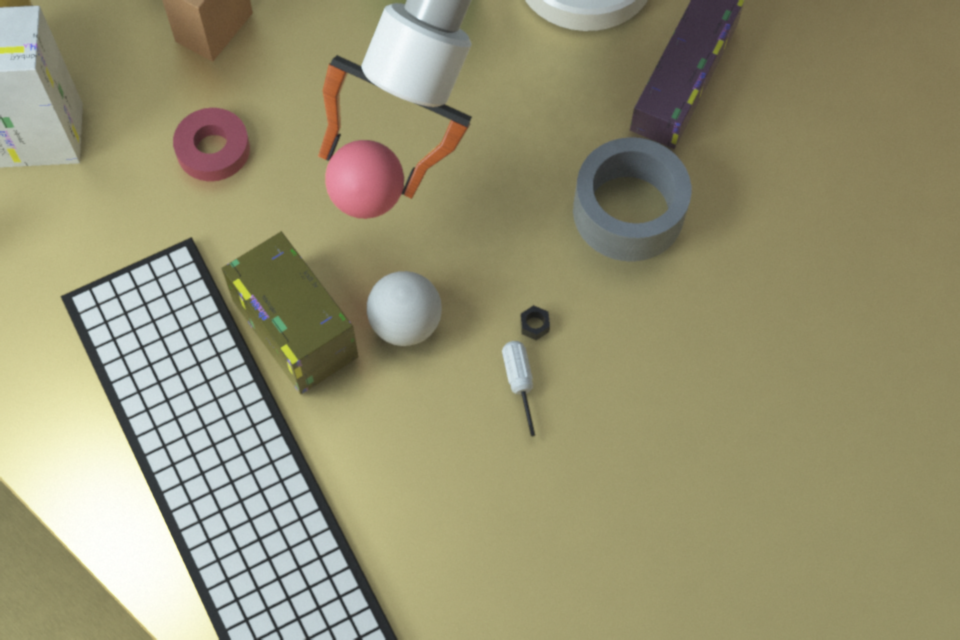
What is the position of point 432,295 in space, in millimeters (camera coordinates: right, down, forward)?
(-42, -22, 1272)

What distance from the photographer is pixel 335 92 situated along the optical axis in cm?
119.3

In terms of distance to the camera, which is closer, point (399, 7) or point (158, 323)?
point (399, 7)

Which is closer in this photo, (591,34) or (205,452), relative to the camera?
(205,452)

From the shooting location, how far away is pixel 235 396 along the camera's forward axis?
4.171 ft

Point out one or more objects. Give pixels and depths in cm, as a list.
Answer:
- ball [364, 179]: 119.0 cm

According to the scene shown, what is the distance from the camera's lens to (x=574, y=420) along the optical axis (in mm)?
1284

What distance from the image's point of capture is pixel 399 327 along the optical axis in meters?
1.261

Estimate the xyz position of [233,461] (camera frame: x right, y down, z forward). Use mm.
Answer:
(-212, 122, 1247)

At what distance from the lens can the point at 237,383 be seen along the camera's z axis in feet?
4.188

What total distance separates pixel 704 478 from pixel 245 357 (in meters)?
0.419

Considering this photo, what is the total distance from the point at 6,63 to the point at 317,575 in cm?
51.2

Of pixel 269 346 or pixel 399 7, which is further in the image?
pixel 269 346

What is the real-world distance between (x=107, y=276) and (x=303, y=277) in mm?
196

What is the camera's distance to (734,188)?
1382 mm

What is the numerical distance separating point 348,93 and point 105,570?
1.682 ft

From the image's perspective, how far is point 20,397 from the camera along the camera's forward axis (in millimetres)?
1287

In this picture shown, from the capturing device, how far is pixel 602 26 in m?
1.446
